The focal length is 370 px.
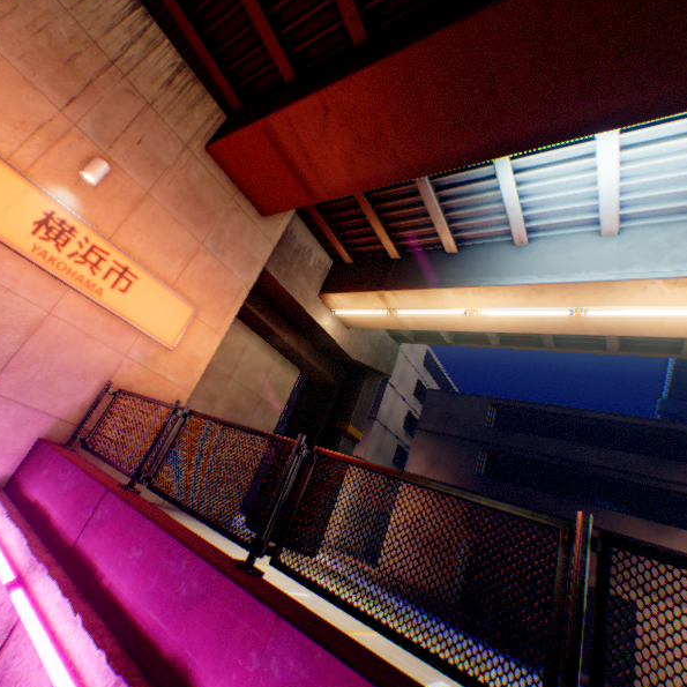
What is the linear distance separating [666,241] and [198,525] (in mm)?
12865

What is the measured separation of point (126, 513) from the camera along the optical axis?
4.06m

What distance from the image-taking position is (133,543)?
376 cm

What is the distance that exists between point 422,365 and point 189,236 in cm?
2735

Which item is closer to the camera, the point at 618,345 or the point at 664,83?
the point at 664,83

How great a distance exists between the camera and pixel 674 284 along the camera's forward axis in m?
7.19

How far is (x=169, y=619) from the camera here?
3082mm

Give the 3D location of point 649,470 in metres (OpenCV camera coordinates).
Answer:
(14.80, 6.12, 18.43)

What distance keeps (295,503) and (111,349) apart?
541 cm

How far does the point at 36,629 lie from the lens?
3.32m

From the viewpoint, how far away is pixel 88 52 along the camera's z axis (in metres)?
6.45

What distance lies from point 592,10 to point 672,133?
11.6 ft

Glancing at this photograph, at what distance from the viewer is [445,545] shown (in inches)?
829

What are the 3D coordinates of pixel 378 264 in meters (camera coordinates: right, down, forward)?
(1.08, -2.49, 11.59)

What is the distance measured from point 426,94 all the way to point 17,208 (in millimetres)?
6742

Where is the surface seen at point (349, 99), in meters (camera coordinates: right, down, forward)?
(0.09, -4.16, 6.19)

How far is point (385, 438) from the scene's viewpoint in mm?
28557

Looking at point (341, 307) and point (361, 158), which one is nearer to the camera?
point (361, 158)

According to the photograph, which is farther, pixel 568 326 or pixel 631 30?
pixel 568 326

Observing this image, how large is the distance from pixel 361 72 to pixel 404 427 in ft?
99.9

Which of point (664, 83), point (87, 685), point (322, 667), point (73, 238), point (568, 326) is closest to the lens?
point (322, 667)

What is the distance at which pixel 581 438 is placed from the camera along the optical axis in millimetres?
21478

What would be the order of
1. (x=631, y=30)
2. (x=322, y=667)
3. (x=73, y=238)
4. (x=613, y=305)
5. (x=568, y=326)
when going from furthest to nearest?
(x=568, y=326) > (x=613, y=305) > (x=73, y=238) > (x=631, y=30) > (x=322, y=667)
